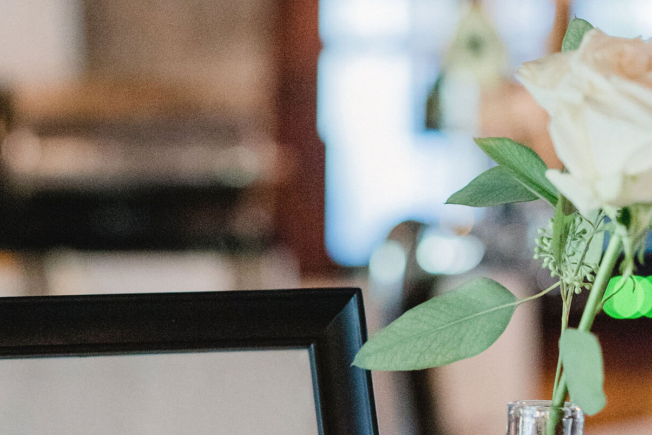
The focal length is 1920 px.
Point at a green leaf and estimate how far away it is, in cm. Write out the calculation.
Position in the image: (442, 329)
Edges: (352, 363), (515, 297)
Apparent size = sqrt((515 - 352)^2 + (363 - 297)^2) = 176 px
Real size ≈ 6.6 cm
Depth = focal length * real size / apparent size = 1920 * 6.6 / 176 = 72.0 cm
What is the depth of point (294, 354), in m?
0.784
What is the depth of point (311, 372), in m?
0.783
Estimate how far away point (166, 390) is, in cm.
77.4
